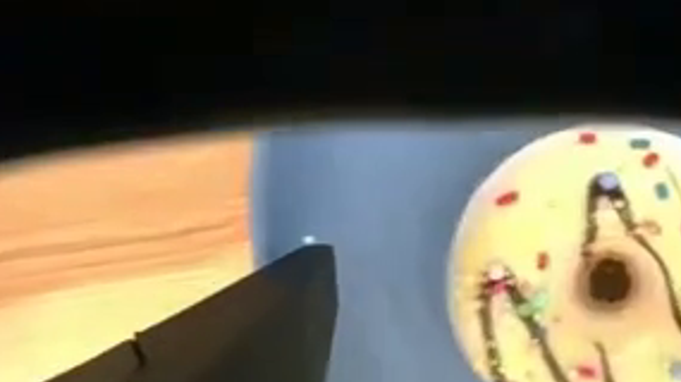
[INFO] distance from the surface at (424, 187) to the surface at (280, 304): 1.7 inches
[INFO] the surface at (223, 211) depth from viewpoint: 6.0 inches
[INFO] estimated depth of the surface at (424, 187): 4.9 inches
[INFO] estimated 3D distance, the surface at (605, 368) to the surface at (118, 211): 3.9 inches
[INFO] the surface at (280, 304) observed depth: 3.5 inches
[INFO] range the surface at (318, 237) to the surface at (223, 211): 1.4 inches
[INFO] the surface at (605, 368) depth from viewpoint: 4.3 inches
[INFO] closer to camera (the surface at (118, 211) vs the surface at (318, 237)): the surface at (318, 237)
